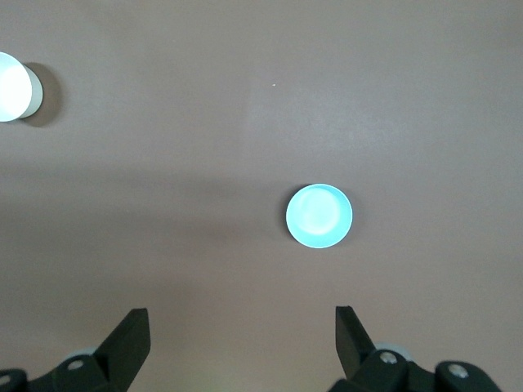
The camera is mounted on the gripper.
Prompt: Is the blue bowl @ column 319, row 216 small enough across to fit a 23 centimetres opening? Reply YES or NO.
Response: YES

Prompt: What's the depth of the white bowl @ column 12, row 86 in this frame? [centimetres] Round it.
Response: approximately 57 centimetres

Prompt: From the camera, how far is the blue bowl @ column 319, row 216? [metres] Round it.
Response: approximately 0.60 metres

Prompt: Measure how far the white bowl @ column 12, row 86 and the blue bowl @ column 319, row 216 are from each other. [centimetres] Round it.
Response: approximately 61 centimetres

